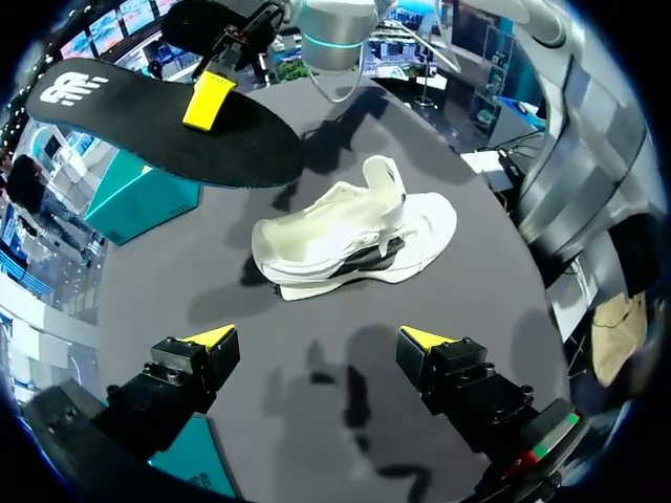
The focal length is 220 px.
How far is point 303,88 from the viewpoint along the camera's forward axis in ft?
2.128

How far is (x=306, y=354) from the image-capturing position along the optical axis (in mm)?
269

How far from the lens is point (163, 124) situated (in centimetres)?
9.3

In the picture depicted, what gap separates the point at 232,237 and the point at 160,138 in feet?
0.930

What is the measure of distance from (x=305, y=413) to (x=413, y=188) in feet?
1.336

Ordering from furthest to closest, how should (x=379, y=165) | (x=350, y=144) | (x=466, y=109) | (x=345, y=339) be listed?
(x=466, y=109)
(x=350, y=144)
(x=345, y=339)
(x=379, y=165)

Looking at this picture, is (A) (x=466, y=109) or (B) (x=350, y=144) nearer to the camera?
(B) (x=350, y=144)

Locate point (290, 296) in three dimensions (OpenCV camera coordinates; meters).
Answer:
(-0.051, 0.062, 0.296)

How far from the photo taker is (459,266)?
0.993 feet

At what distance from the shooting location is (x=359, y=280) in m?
0.311

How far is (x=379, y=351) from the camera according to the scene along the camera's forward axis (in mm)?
263

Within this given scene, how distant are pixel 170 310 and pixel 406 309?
388mm

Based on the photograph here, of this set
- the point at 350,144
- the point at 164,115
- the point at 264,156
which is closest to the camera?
the point at 164,115

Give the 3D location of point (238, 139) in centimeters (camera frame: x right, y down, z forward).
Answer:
(-6.4, -7.9, 13.4)

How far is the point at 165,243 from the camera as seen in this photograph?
1.240ft

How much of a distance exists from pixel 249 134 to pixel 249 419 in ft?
1.101

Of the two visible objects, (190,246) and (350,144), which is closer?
(190,246)

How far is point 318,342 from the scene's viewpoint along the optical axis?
0.276m

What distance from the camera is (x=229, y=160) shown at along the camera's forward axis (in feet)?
0.422

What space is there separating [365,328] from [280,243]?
156 millimetres

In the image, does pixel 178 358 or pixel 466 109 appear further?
pixel 466 109

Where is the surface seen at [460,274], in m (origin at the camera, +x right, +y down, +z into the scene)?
(0.203, 0.036, 0.297)

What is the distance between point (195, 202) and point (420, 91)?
9.430ft
